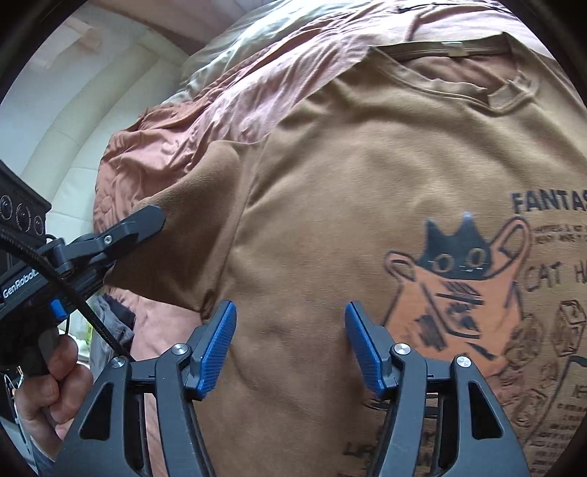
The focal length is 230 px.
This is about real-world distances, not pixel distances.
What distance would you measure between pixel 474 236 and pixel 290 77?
342 millimetres

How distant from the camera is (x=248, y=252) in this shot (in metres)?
0.196

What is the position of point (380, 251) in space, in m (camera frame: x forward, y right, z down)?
(0.132, 0.053, 0.002)

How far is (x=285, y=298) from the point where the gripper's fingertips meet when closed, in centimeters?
2.8

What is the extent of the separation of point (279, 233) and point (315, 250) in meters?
0.039

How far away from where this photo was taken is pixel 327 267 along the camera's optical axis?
0.149 metres

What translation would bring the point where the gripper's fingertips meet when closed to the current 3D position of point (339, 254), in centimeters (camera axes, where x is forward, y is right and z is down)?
(1.8, 2.9, -3.2)

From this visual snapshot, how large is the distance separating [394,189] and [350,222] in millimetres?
38

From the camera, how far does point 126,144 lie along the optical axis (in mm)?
535

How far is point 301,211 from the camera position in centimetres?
18.2

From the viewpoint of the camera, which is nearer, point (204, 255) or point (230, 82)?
point (204, 255)

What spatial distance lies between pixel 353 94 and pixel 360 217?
14.8cm

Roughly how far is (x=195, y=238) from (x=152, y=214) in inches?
2.44

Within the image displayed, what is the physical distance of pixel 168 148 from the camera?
0.496m

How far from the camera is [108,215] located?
0.499m

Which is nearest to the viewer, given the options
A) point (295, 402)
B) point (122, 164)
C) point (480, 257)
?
point (480, 257)

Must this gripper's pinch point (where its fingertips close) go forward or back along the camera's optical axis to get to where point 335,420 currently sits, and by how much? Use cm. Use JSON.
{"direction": "back", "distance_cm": 2.8}

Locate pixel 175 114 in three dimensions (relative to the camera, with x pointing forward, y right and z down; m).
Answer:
(0.578, -0.370, -0.420)

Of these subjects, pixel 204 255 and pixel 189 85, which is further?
pixel 189 85

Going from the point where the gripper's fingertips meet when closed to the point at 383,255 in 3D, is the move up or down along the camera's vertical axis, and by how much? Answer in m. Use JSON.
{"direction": "up", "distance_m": 0.031}

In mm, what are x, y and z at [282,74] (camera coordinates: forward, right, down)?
(306, -16, -286)

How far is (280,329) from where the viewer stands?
0.148 meters

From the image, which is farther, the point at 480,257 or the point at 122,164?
the point at 122,164

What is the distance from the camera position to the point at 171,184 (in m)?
0.476

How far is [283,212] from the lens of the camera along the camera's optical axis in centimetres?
19.3

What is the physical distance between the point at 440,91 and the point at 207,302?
0.286 metres

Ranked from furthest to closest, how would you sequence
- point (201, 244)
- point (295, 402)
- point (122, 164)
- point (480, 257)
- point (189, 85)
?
point (189, 85)
point (122, 164)
point (201, 244)
point (295, 402)
point (480, 257)
